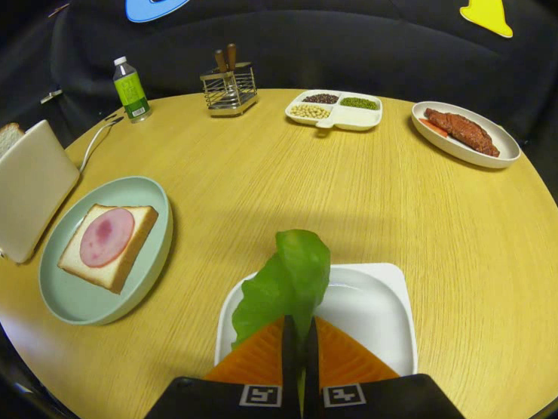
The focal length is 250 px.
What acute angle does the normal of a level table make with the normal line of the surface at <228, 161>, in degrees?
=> 0°.
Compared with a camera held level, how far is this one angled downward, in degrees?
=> 48°.
